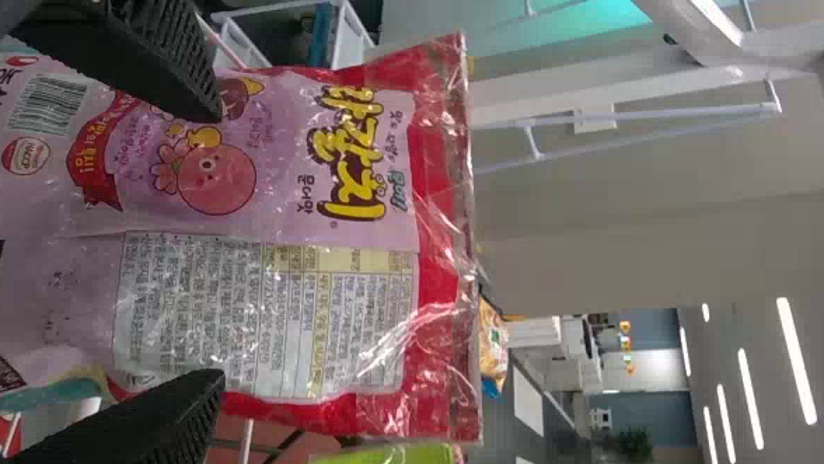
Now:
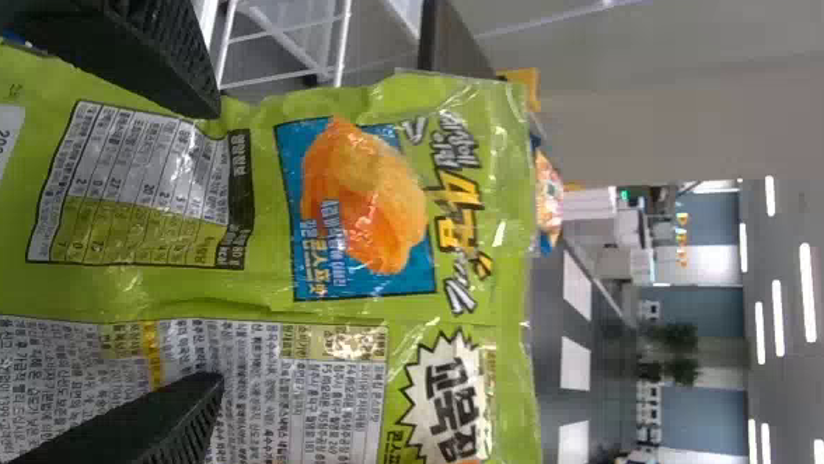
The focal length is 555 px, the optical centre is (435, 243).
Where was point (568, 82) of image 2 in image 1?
[506, 227]
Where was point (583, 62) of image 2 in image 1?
[520, 208]
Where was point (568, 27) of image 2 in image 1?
[503, 175]
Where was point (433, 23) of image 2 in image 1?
hidden
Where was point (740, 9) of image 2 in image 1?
[658, 163]
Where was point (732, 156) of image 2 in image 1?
[665, 287]
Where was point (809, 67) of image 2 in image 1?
[724, 215]
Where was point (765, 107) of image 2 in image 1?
[691, 247]
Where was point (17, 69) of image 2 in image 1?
out of view
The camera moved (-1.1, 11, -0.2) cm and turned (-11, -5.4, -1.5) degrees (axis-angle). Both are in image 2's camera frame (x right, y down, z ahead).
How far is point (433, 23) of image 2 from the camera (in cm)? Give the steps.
Same point in image 1: hidden, so can't triangulate
Depth by eye ≈ 110.6 cm
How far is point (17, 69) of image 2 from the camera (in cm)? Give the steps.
Same point in image 1: out of view, so can't triangulate
Depth by eye ≈ 18.4 cm
